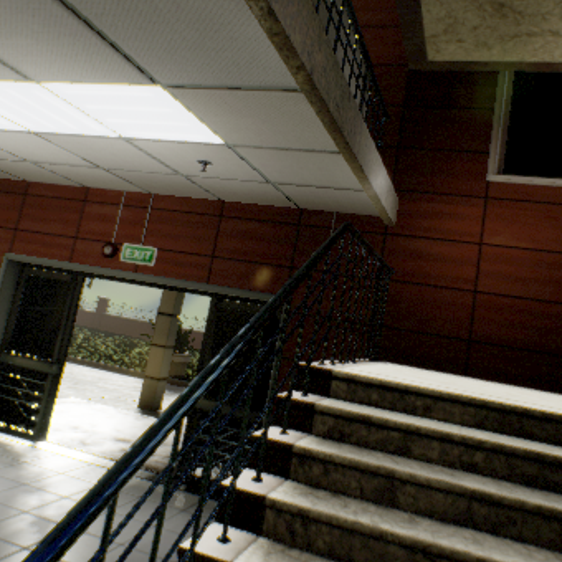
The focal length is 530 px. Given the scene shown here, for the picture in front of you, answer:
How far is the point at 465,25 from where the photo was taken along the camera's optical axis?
4809 mm

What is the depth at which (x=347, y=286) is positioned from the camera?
5.78m

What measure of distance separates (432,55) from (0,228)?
610 cm

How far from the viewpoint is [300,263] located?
599 centimetres

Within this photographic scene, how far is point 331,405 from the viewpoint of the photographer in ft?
9.76

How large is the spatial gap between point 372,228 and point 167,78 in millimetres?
3194

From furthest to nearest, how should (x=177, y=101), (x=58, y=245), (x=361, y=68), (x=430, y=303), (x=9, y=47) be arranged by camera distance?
1. (x=58, y=245)
2. (x=430, y=303)
3. (x=361, y=68)
4. (x=177, y=101)
5. (x=9, y=47)

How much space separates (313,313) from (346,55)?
9.27ft

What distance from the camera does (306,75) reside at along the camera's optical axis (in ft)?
8.42

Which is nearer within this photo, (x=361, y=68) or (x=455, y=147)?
(x=361, y=68)

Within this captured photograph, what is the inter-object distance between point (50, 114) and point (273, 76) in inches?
91.0

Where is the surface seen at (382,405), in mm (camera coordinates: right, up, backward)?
(611, -725, -3175)

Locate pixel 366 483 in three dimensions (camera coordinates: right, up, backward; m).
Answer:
(0.41, -0.95, -2.59)

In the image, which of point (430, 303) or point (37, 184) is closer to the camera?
point (430, 303)

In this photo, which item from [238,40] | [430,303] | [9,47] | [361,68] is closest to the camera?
[238,40]

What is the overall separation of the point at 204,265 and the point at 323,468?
4044 mm

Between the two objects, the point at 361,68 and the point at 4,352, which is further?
the point at 4,352

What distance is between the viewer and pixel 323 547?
234 centimetres

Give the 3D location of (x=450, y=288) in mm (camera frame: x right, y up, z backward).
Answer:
(1769, -59, -5412)

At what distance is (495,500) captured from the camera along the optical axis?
2.37m

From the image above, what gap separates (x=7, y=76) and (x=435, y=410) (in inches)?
139

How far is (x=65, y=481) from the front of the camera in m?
5.83

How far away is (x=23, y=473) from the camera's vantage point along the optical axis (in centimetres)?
589
